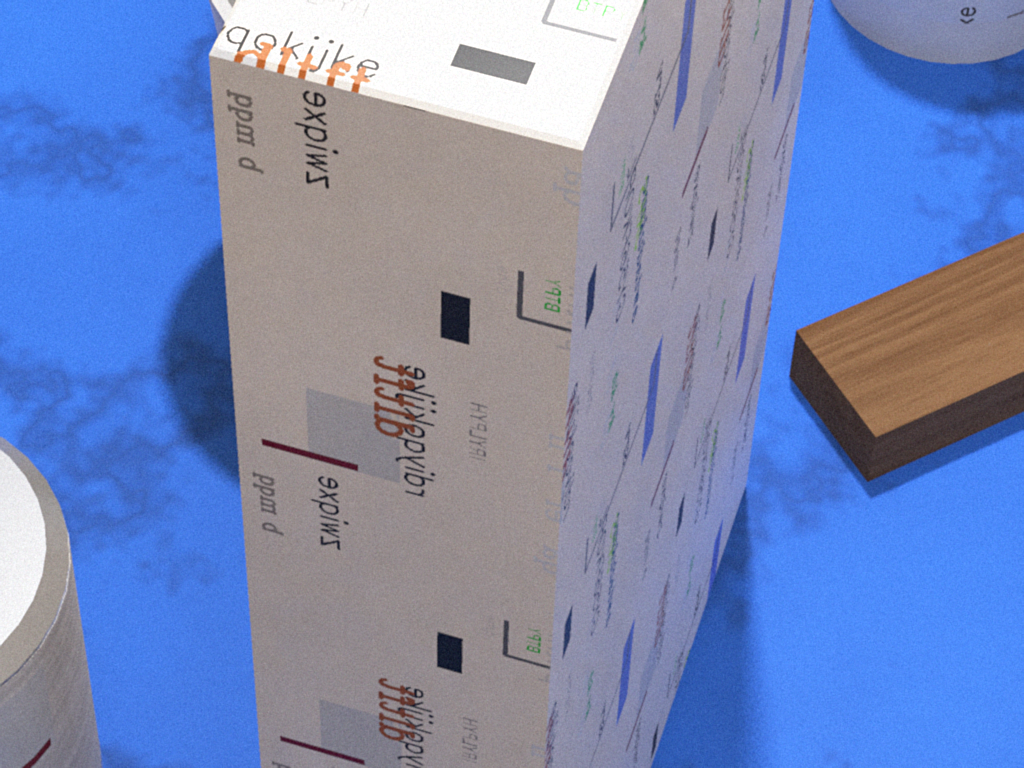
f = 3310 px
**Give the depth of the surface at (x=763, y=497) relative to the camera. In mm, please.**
roughly 762 mm

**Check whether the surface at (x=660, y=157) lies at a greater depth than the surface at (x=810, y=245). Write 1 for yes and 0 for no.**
0

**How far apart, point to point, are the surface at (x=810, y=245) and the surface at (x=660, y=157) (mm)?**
roughly 325 mm

